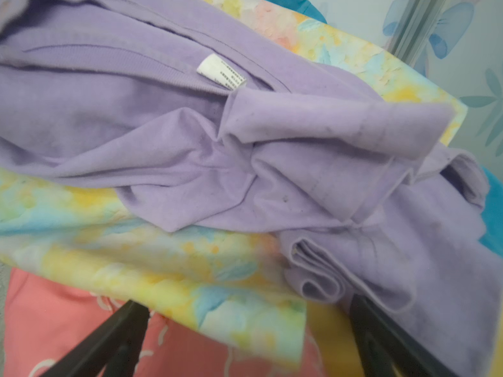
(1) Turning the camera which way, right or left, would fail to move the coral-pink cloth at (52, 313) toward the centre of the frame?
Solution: Right
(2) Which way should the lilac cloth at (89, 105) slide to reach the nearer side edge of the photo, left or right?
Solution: Left
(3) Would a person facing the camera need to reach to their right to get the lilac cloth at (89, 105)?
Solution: Yes
